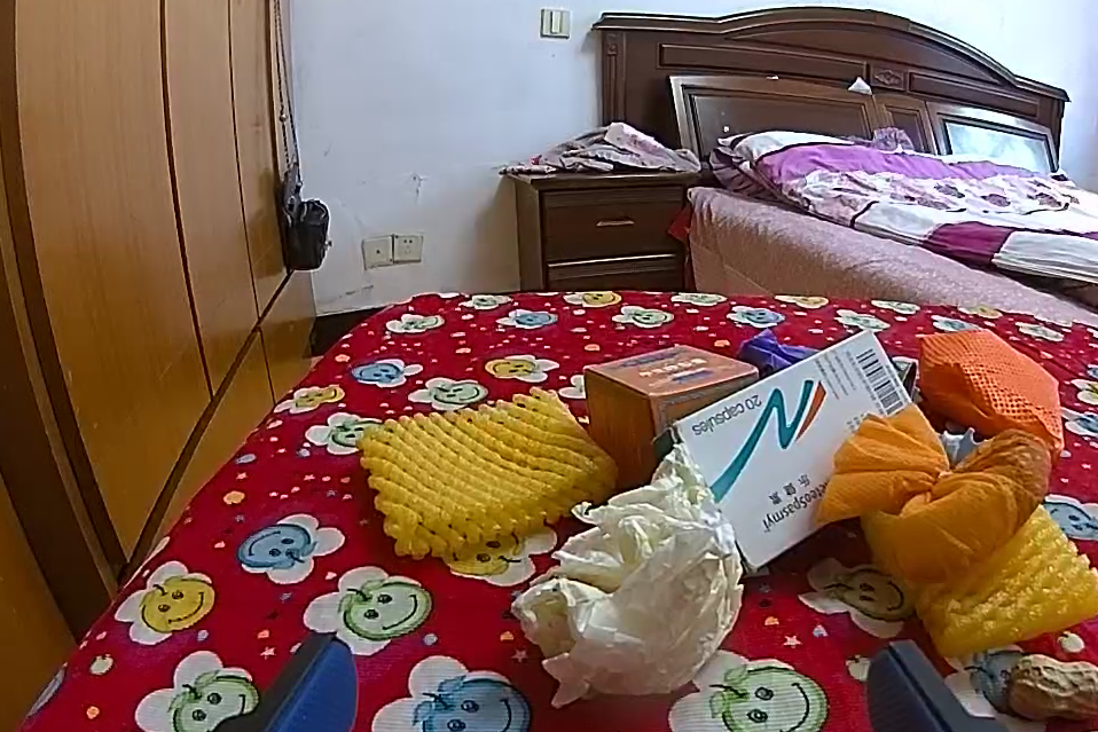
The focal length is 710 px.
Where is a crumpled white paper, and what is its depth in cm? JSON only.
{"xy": [640, 589], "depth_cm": 15.1}
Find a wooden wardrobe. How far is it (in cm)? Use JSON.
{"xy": [84, 94], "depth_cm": 44.5}
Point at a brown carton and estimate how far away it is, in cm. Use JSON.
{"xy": [663, 392], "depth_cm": 22.2}
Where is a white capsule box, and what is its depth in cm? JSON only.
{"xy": [777, 438], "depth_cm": 20.8}
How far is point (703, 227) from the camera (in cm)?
172.1
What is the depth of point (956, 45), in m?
2.10
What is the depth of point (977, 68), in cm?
217.9
